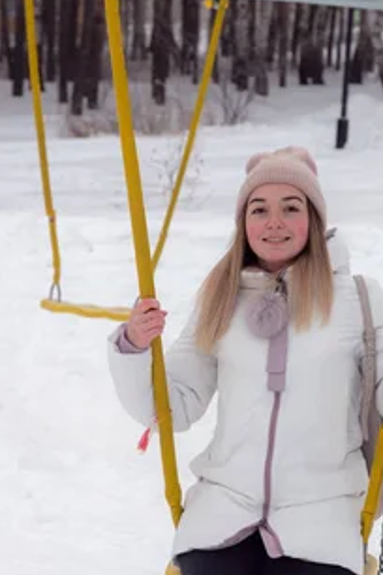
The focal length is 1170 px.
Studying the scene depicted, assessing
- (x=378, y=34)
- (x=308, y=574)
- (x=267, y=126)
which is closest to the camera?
(x=308, y=574)

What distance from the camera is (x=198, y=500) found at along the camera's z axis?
2404 millimetres

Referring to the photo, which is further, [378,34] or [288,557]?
[378,34]

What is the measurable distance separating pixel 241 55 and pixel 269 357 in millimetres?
21670

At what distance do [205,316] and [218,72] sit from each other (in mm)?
22565

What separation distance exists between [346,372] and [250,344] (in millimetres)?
208

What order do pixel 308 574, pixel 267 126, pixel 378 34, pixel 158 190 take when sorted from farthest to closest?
pixel 378 34 → pixel 267 126 → pixel 158 190 → pixel 308 574

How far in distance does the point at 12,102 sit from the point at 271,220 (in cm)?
2066

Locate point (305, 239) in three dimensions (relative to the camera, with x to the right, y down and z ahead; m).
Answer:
(0.24, -0.10, 2.51)

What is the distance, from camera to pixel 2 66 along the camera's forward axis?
27694mm

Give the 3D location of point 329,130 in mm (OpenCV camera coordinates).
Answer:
(2059, -2332, 17561)

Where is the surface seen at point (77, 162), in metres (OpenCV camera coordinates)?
(-1.31, -1.44, 13.78)

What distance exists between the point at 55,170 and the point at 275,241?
11.0m

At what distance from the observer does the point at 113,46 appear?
8.13ft

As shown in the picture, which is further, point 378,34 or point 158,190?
point 378,34

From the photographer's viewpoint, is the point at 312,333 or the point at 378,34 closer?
the point at 312,333

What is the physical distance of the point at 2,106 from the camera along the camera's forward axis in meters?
22.2

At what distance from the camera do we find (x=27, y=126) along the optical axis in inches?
742

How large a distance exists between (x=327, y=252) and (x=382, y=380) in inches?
11.9

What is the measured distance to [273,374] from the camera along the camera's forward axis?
2.38m

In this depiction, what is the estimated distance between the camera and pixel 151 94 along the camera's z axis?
73.2 ft

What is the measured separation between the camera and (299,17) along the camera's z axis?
94.0ft

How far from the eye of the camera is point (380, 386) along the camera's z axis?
242 centimetres
